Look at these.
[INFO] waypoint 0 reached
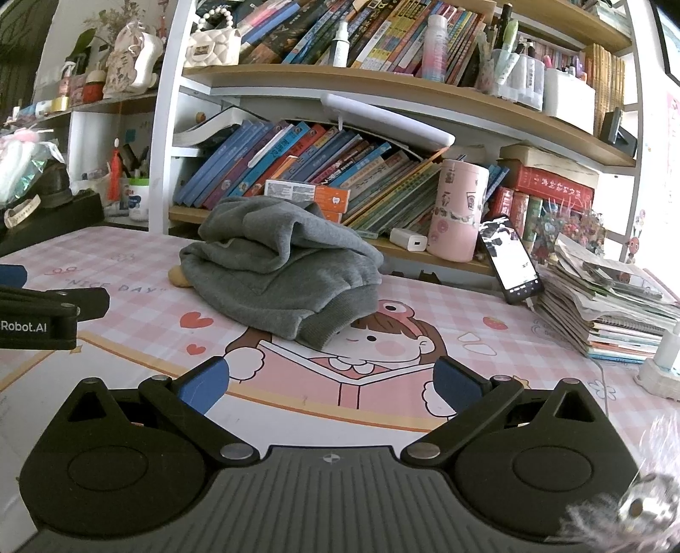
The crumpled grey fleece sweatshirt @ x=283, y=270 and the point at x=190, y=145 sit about 39.1 centimeters from each other.
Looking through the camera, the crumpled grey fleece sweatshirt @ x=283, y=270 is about 32.2 centimeters away.
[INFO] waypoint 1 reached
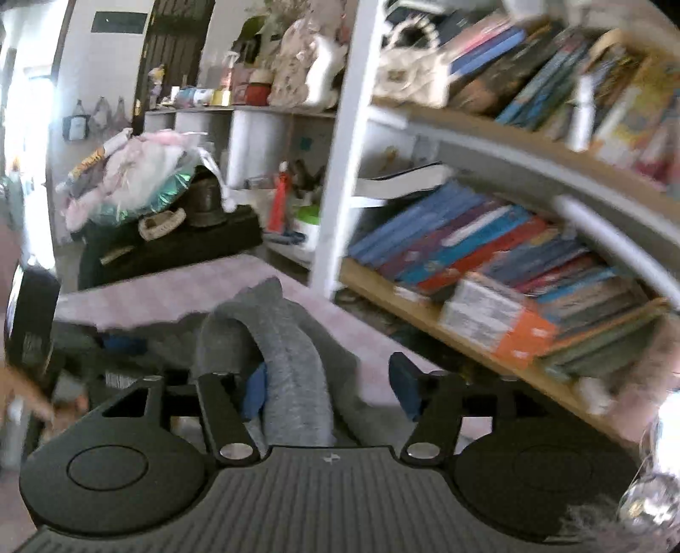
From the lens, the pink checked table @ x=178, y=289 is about 46.3 centimeters away.
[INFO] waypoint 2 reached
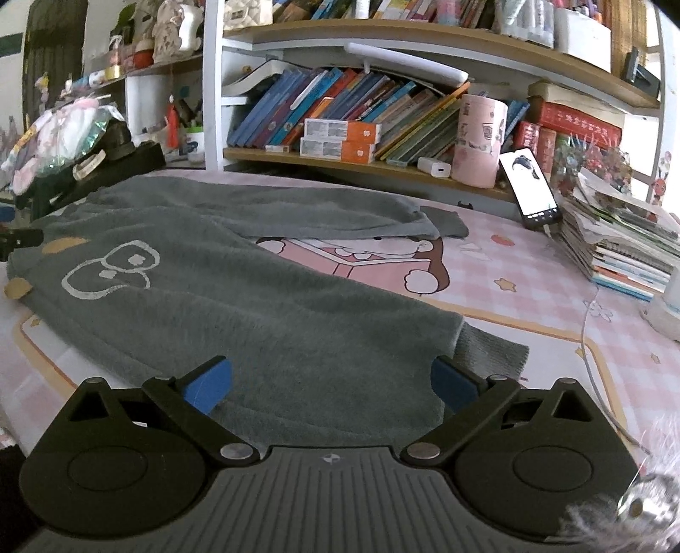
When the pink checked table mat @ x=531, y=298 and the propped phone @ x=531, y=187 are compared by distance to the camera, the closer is the pink checked table mat.
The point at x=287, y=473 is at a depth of 4.9 centimeters.
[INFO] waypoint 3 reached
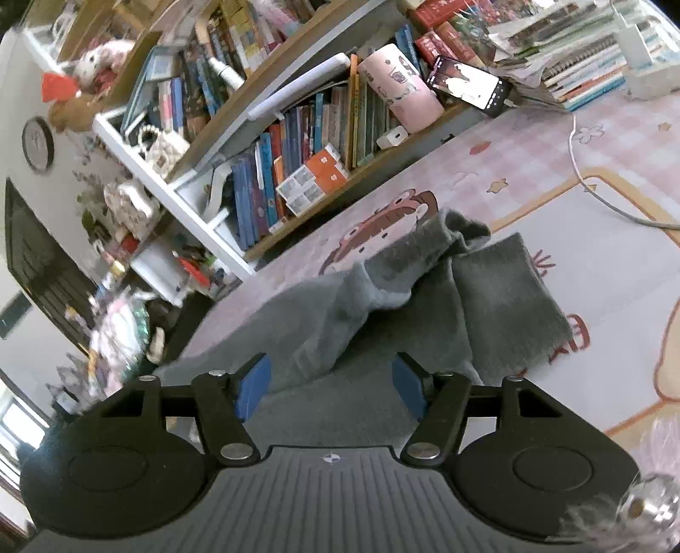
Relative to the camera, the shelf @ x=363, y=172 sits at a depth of 57.7 centimeters.
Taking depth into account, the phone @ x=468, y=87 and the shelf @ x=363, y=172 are 25.8 centimeters apart.
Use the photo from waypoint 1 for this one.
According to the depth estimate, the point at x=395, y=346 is 43.6 centimeters from the camera.
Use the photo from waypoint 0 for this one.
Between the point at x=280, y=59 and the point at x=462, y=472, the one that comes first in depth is the point at x=462, y=472.
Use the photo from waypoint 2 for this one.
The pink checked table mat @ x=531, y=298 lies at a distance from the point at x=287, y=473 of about 30.5 centimeters.
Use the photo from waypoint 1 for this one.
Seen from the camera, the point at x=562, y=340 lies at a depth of 34.9 centimeters.
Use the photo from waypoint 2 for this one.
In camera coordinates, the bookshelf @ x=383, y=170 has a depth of 55.2 centimeters.
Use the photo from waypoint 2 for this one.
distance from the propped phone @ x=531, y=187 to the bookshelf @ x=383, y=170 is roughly 27.6 centimeters
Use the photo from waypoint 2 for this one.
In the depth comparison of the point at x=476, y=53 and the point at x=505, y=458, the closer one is the point at x=505, y=458.
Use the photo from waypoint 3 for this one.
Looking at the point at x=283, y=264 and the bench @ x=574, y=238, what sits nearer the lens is the bench @ x=574, y=238.
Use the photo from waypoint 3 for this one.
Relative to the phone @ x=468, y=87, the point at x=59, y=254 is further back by 94.8 centimeters.
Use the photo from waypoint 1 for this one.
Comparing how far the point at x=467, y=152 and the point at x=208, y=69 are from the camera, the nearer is the point at x=467, y=152.
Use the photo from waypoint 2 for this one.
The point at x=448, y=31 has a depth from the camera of 37.9 centimeters.
